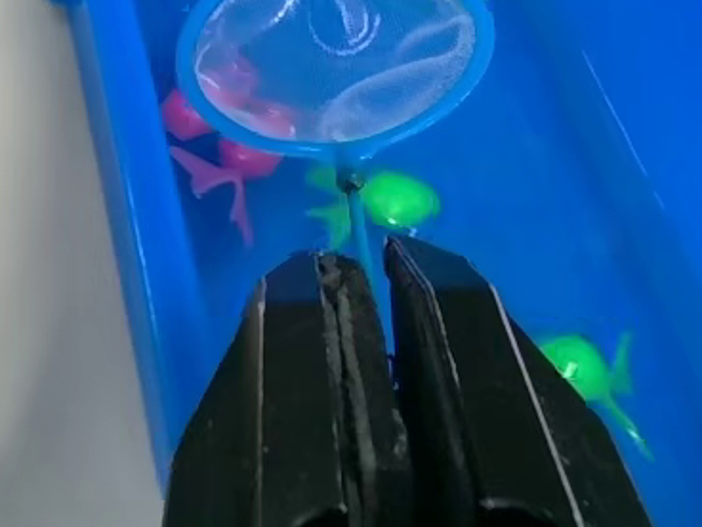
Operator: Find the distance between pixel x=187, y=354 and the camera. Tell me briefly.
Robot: Close to 12.9 centimeters.
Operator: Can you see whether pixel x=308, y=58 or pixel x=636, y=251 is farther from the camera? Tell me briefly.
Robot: Pixel x=636, y=251, I'd say.
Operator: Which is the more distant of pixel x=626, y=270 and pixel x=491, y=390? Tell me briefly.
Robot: Pixel x=626, y=270, by depth.
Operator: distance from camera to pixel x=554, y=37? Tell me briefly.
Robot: It's about 27.4 centimeters away.
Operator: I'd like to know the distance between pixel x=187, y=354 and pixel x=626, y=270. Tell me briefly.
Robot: roughly 16.6 centimeters
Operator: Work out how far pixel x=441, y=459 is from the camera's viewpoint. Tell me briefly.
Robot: Depth: 6.3 centimeters.
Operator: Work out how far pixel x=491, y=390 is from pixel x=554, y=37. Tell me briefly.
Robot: 23.7 centimeters
